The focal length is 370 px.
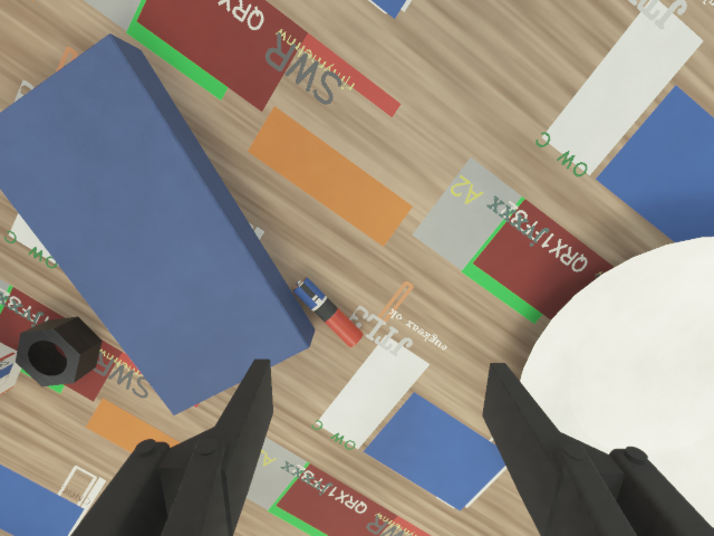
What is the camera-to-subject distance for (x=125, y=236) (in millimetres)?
171

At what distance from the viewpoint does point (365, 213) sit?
18.8cm

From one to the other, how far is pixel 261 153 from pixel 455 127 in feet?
0.312

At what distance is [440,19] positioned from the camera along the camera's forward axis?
0.540ft

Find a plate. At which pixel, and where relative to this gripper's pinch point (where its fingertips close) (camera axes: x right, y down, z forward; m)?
[638,365], offset (0.145, 0.008, 0.063)

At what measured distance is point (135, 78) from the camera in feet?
0.503

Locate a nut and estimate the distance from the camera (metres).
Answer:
(48,355), 0.207 metres

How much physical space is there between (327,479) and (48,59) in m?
0.270

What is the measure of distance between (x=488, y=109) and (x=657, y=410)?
191 millimetres

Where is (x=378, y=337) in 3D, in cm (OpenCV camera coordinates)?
(1.2, 3.9, 20.5)

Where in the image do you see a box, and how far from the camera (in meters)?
(146, 226), 0.169 meters

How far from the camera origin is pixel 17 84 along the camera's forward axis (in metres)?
0.177

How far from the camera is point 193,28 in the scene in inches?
6.63

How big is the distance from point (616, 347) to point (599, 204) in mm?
78

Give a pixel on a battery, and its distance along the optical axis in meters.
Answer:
[328, 312], 0.191 meters

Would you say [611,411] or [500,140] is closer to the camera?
[500,140]

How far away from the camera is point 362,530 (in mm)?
240

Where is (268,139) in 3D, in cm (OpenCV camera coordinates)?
(-4.3, -6.3, 18.0)

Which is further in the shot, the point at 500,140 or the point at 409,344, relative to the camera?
the point at 409,344

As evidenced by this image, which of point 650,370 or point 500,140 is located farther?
point 650,370

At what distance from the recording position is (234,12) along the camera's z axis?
166 mm
